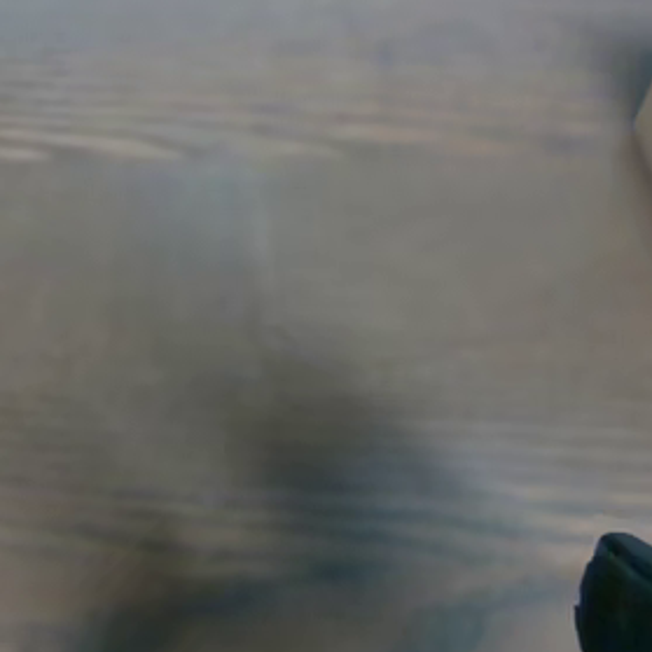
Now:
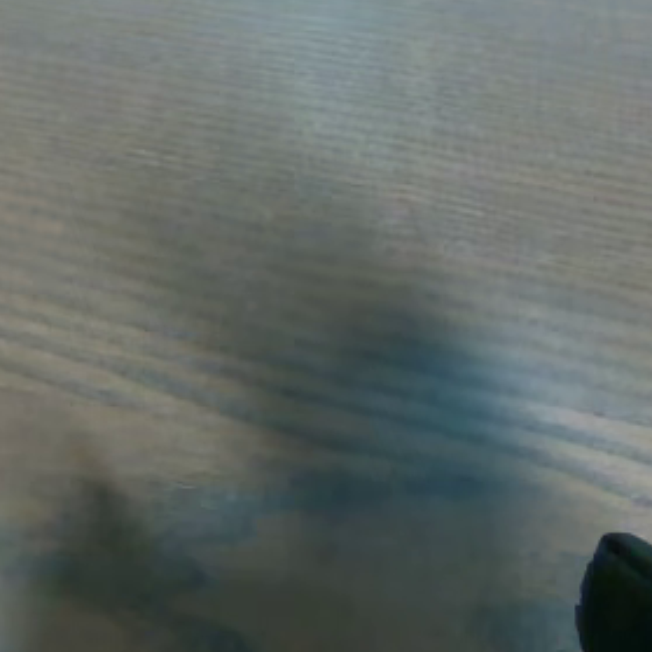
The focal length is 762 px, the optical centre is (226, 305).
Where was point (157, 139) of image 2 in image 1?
[61, 330]
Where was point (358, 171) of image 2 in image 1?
[222, 331]
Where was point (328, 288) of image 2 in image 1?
[209, 431]
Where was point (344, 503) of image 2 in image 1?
[241, 603]
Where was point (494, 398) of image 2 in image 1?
[346, 497]
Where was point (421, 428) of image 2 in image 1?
[293, 532]
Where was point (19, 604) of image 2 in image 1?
out of view
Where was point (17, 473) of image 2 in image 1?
out of view
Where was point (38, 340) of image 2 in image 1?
out of view
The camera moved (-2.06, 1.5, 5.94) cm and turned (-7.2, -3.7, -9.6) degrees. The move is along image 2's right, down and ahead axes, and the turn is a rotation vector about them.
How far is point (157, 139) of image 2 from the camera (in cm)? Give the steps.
Same point in image 1: (61, 330)
Lens distortion: small
Corrected for the turn = (61, 330) rotated by (7.2, 3.7, 9.6) degrees = (117, 211)
Shift in y = 211 − 139 = 72 px
Pixels from centre = 211 − 305 = -94 px
Depth = (focal length × move down − pixels from centre × move ahead) / shift = (762 × 1.5 − (-94) × 5.94) / 72 = (1143 − (-558.36)) / 72 = 1701.36 / 72 = 23.6 cm
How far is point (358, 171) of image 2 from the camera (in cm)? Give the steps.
Same point in image 1: (222, 331)
Lens distortion: small
Corrected for the turn = (222, 331) rotated by (7.2, 3.7, 9.6) degrees = (275, 239)
Shift in x = 275 − 358 = -83 px
Pixels from centre = 275 − 226 = 49 px
Depth = (focal length × move right − pixels from centre × move ahead) / shift = (762 × (-2.06) − 49 × 5.94) / (-83) = (-1569.72 − 291.06) / (-83) = -1860.78 / (-83) = 22.4 cm
